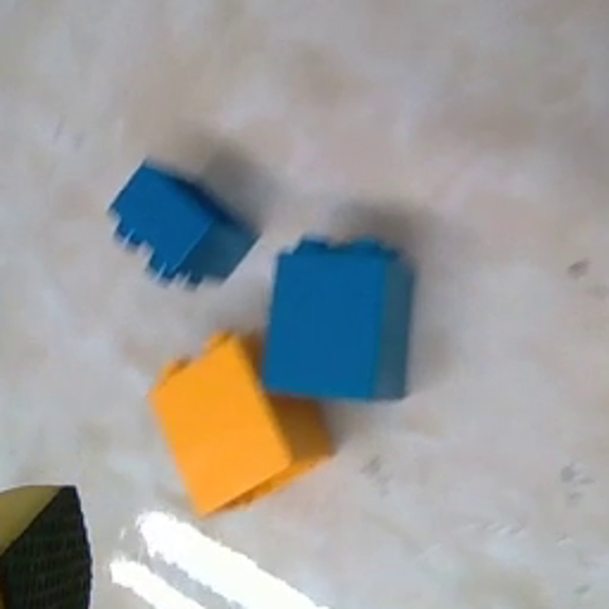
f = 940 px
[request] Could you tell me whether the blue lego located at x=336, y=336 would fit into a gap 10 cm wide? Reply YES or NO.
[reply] YES.
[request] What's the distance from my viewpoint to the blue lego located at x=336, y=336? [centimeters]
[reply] 24.8 cm.
